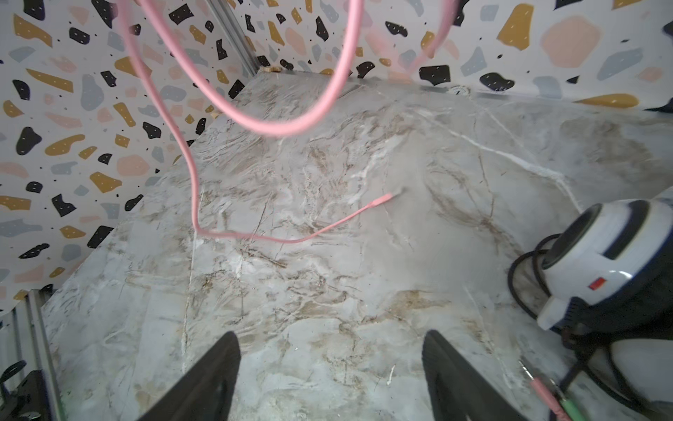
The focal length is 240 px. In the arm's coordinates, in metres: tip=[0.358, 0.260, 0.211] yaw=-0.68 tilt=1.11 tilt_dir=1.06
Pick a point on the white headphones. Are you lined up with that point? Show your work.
White headphones: at (612, 255)
Going straight down, the gripper lands at: (387, 368)
Offset right in the picture ≈ 0.172 m
Offset up in the picture ≈ 0.055 m
Picture right, in the arm's axes = (cos(yaw), sin(yaw)) = (cos(-0.68), sin(-0.68)) = (0.778, -0.629)
Picture up, in the arm's axes = (-sin(yaw), cos(yaw)) = (0.629, 0.778)
Move = offset right × picture right + offset up × picture up = 0.172 × (0.778, -0.629) + 0.055 × (0.629, 0.778) = (0.168, -0.065) m
New position = tip + move = (0.358, 0.260) + (0.168, -0.065) = (0.526, 0.195) m
Length of the move = √(0.168² + (-0.065)²) = 0.180 m
Lined up (within 0.02 m)? 0.180 ≥ 0.02, so no
